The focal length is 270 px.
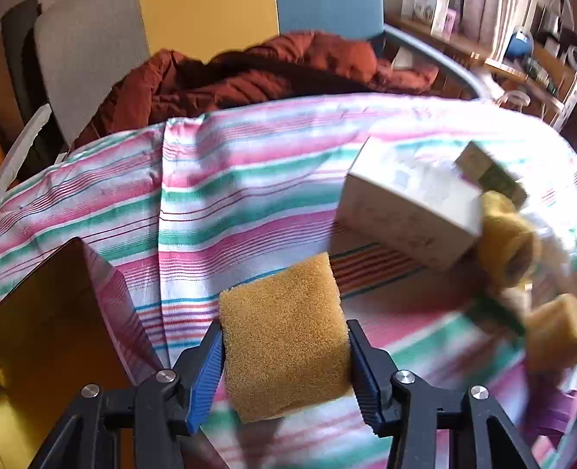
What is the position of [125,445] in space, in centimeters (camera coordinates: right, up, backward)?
(-10.8, -13.6, -10.7)

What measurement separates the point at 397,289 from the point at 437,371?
65 millimetres

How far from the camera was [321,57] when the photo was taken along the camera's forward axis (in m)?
0.378

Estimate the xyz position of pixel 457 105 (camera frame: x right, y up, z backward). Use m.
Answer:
(0.285, 0.223, -0.344)

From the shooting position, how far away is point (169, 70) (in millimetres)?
369

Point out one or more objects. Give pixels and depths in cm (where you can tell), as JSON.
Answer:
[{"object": "rust-red quilted jacket", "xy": [269, 73], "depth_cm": 36.8}, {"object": "white cardboard box", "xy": [409, 216], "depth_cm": 16.0}, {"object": "rolled yellow sock", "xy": [507, 242], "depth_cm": 12.5}, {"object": "shiny gold tray", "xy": [27, 342]}]

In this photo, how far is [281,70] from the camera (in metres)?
0.366

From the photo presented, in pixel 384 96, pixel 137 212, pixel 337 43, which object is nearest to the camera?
pixel 137 212

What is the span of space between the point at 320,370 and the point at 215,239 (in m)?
0.131

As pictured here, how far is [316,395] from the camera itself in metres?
0.095

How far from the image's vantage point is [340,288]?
17.1 centimetres

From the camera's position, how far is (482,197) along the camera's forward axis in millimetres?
153

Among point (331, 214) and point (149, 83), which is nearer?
point (331, 214)

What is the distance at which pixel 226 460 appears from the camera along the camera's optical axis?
11.2 centimetres

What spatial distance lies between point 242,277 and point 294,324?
0.247 ft

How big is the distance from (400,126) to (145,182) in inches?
11.36

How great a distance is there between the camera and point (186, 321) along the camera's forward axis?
15.9 cm
